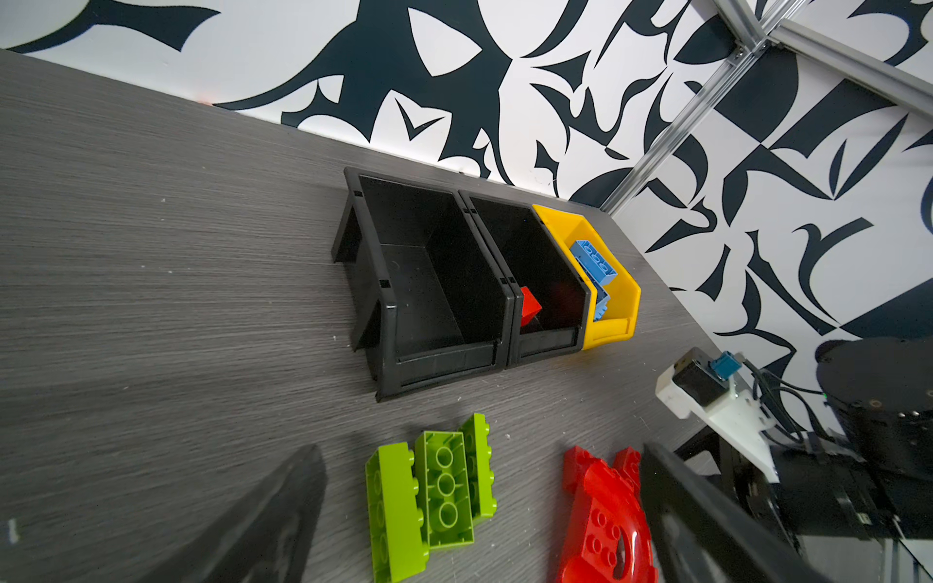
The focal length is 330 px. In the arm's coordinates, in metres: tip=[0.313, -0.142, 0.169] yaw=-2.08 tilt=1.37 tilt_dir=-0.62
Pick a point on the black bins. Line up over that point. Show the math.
Black bins: at (439, 361)
Spot straight below the gripper: (346, 575)
Error right in the picture: about 0.026 m
Error up in the picture: about 0.117 m
Picture right, in the arm's axes = (cos(yaw), sin(yaw)) = (cos(-2.08), sin(-2.08)) = (-0.487, -0.873)
Picture up, in the arm's axes = (-sin(yaw), cos(yaw)) = (0.873, -0.487)
Move = error right * picture right + error up * picture up = 0.026 * (-0.487, -0.873) + 0.117 * (0.873, -0.487) = (0.089, -0.080) m
Target = tip + move = (0.313, -0.142) + (0.089, -0.080) = (0.402, -0.222) m
Length of the move = sqrt(0.089^2 + (-0.080)^2) = 0.120 m
Already lined up (within 0.02 m)? 0.120 >= 0.02, so no
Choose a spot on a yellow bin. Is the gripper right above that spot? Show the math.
Yellow bin: at (608, 329)
Spot straight below the gripper: (346, 575)
Error right in the picture: about 0.243 m
Error up in the picture: about 0.235 m
Picture right, in the arm's axes = (cos(yaw), sin(yaw)) = (cos(-2.08), sin(-2.08)) = (-0.487, -0.873)
Picture up, in the arm's axes = (-sin(yaw), cos(yaw)) = (0.873, -0.487)
Move = error right * picture right + error up * picture up = 0.243 * (-0.487, -0.873) + 0.235 * (0.873, -0.487) = (0.087, -0.327) m
Target = tip + move = (0.313, -0.142) + (0.087, -0.327) = (0.400, -0.469) m
Length of the move = sqrt(0.087^2 + (-0.327)^2) = 0.338 m
Lined up (within 0.02 m)? 0.338 >= 0.02, so no
